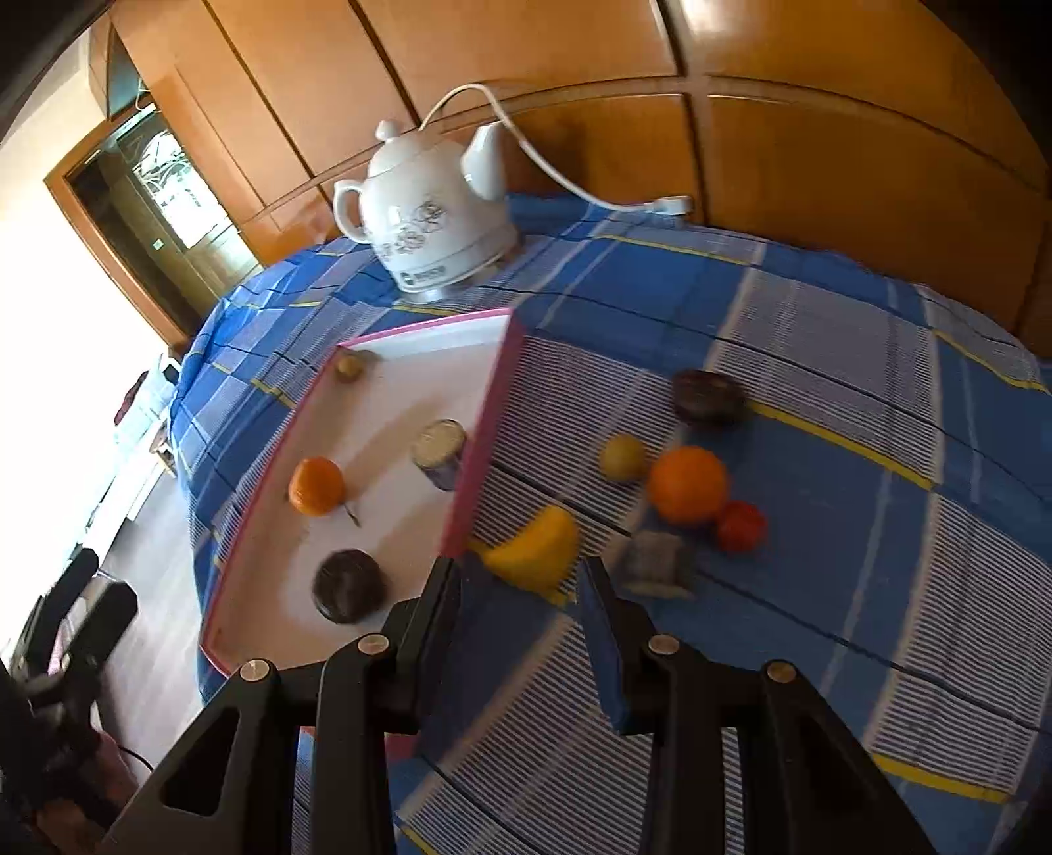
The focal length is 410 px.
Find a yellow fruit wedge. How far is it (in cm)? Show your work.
Pixel: (538, 556)
Edges: (504, 580), (577, 528)
Span in pixels = sqrt((577 - 504)^2 + (580 - 528)^2) = 90 px
True span ≈ 4.4 cm
Distance from the camera = focal length * true span / span in pixels = 410 * 4.4 / 90 = 20.0 cm
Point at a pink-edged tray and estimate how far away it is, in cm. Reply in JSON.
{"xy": [447, 366], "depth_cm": 31.7}
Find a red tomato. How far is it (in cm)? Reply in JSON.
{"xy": [740, 523], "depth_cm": 16.8}
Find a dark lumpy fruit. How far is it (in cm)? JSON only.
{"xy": [348, 589], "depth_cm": 20.3}
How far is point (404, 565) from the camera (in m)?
0.23
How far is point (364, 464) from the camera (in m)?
0.29
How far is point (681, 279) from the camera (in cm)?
29.8
